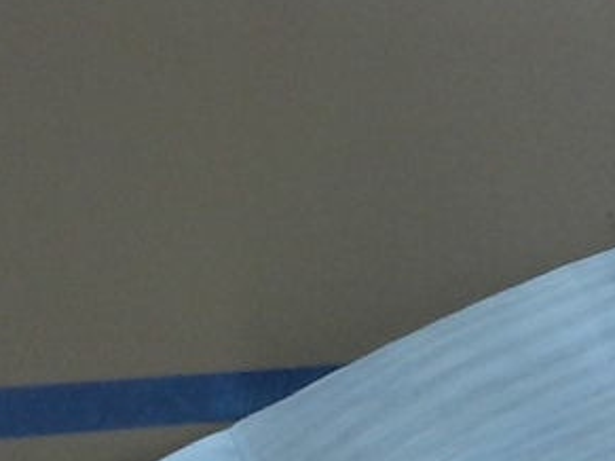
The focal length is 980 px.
the spot at pixel x=402, y=15 depth from viewpoint	219 mm
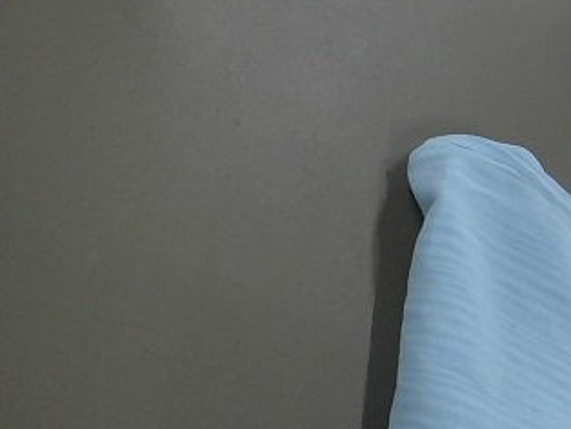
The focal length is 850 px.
the spot at pixel x=179, y=293 depth from viewpoint	292 mm
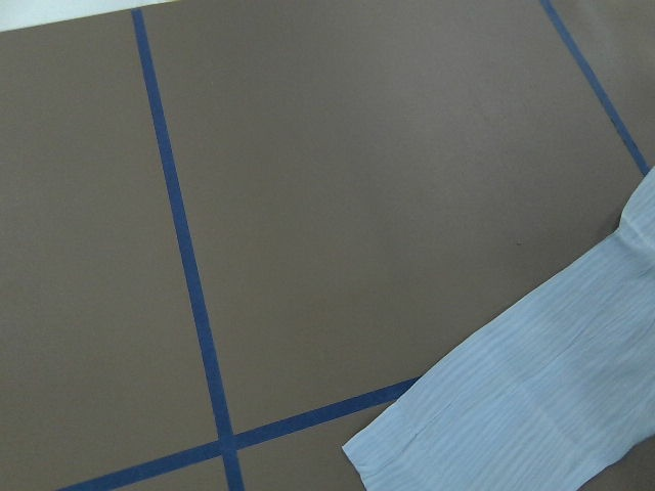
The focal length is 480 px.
the spot at pixel x=446, y=223 depth from viewpoint	392 mm
